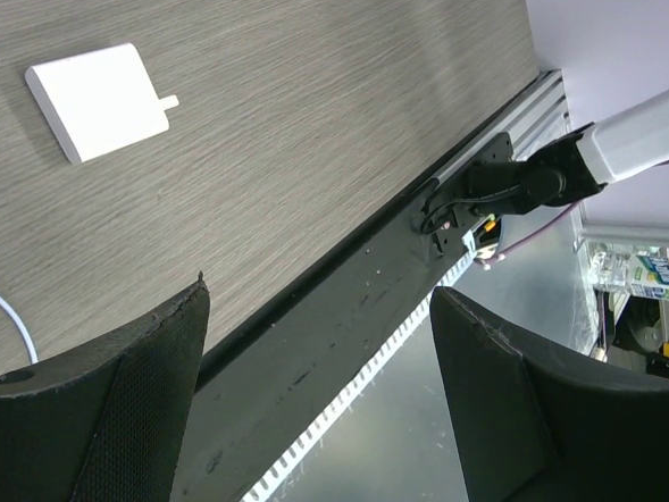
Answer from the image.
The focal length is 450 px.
Where along the depth axis is the white plug at (100,105), counting from the camera?
It's 24.6 cm away.
Determine the left-right offset of the white plug at (100,105) from the fingertips.
Roughly 12.5 cm left for the white plug at (100,105).
